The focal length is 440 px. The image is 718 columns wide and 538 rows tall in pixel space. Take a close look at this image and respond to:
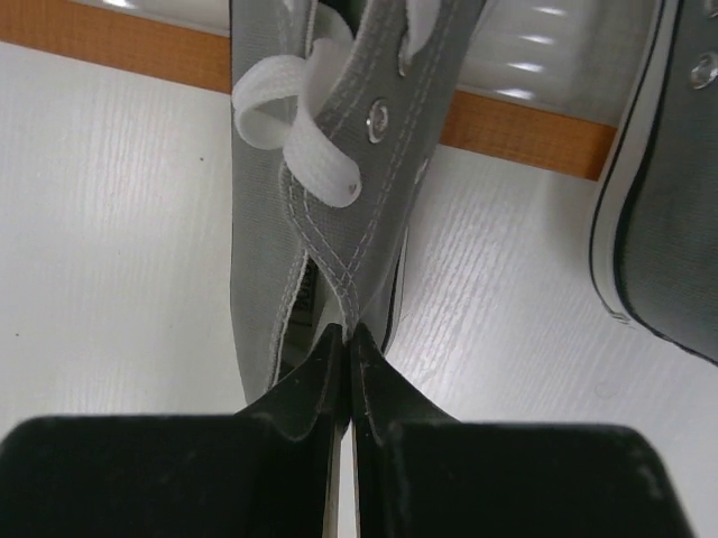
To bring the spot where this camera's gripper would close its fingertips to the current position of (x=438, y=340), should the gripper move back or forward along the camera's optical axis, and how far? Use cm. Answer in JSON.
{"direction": "forward", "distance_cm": 6.0}

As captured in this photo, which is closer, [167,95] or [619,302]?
[619,302]

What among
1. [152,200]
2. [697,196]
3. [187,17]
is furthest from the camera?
[152,200]

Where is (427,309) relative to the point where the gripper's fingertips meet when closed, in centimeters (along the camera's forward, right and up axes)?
(5.7, 3.6, 0.3)

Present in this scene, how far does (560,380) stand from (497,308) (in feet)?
0.16

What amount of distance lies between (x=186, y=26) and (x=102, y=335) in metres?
0.15

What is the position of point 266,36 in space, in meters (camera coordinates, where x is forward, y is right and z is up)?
(0.116, -0.025, 0.063)

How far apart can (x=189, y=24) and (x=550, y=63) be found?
146 millimetres

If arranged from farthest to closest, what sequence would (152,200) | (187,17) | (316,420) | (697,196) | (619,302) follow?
1. (152,200)
2. (187,17)
3. (619,302)
4. (697,196)
5. (316,420)

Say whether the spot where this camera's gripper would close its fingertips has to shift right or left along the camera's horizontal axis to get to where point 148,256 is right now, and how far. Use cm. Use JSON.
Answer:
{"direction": "left", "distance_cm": 9.8}

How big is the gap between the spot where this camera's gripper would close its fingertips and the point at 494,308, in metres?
0.09

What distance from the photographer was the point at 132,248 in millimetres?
211

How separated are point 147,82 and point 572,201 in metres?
0.19

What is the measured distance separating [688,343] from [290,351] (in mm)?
121

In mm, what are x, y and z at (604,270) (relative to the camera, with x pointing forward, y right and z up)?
(150, 84, 1)

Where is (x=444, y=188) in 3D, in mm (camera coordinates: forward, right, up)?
(190, 37, 36)

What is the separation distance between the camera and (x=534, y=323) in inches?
7.98

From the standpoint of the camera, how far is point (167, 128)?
7.61 inches

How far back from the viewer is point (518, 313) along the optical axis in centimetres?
20.2

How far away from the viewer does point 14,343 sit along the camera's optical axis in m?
0.23

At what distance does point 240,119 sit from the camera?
0.394 ft

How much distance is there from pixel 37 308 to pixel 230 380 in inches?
4.22

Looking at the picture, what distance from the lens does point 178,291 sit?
21.5 centimetres

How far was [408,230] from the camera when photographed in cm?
19.6

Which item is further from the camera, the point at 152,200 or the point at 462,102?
the point at 152,200

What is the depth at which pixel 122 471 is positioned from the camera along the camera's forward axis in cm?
3.1

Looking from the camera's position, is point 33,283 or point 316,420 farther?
point 33,283
